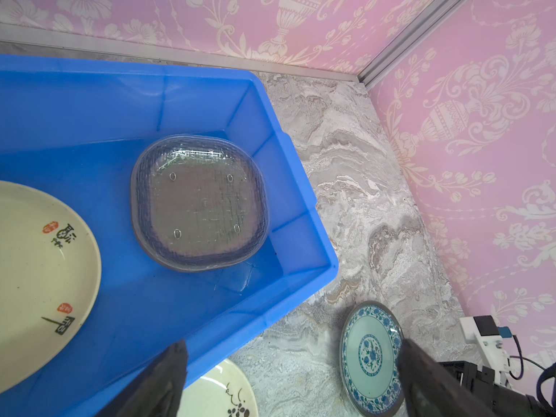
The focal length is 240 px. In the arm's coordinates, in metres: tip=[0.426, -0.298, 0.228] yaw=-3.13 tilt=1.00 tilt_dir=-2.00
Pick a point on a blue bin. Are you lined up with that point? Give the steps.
Blue bin: at (52, 124)
Where the gripper would land if it went straight down: (183, 335)
Gap right in the image: about -0.141 m
Gap up in the image: about 0.164 m
Image right, in the arm's axes = (cos(yaw), sin(yaw)) = (cos(-3.13), sin(-3.13)) = (-1.000, -0.012)
Image up, in the arm's axes = (-sin(yaw), cos(yaw)) = (0.012, -1.000)
Move = gap right * image right + gap up * image up = -0.141 * (-1.000, -0.012) + 0.164 * (0.012, -1.000) = (0.143, -0.162) m
Target = tip + move = (0.426, -0.298) + (0.143, -0.162) = (0.569, -0.460) m
Length of the move = sqrt(0.143^2 + (-0.162)^2) = 0.216 m
Lined up (within 0.02 m)? 0.216 >= 0.02, so no
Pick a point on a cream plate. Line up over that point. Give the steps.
Cream plate: at (23, 251)
Where the gripper would land if it went straight down: (183, 335)
Gap right in the image: about -0.135 m
Gap up in the image: about 0.063 m
Image right, in the arm's axes = (cos(yaw), sin(yaw)) = (cos(-3.13), sin(-3.13)) = (-1.000, -0.012)
Image up, in the arm's axes = (-sin(yaw), cos(yaw)) = (0.012, -1.000)
Move = gap right * image right + gap up * image up = -0.135 * (-1.000, -0.012) + 0.063 * (0.012, -1.000) = (0.136, -0.061) m
Target = tip + move = (0.426, -0.298) + (0.136, -0.061) = (0.562, -0.359) m
Length of the move = sqrt(0.136^2 + (-0.061)^2) = 0.149 m
Already lined up (within 0.02 m)? 0.149 >= 0.02, so no
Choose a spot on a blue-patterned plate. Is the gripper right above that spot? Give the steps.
Blue-patterned plate: at (371, 338)
Where the gripper would land if it went straight down: (183, 335)
Gap right in the image: about 0.292 m
Gap up in the image: about -0.011 m
Image right, in the arm's axes = (cos(yaw), sin(yaw)) = (cos(-3.13), sin(-3.13)) = (-1.000, -0.012)
Image up, in the arm's axes = (-sin(yaw), cos(yaw)) = (0.012, -1.000)
Move = gap right * image right + gap up * image up = 0.292 * (-1.000, -0.012) + (-0.011) * (0.012, -1.000) = (-0.292, 0.007) m
Target = tip + move = (0.426, -0.298) + (-0.292, 0.007) = (0.134, -0.291) m
Length of the move = sqrt((-0.292)^2 + 0.007^2) = 0.292 m
Lined up (within 0.02 m)? 0.292 >= 0.02, so no
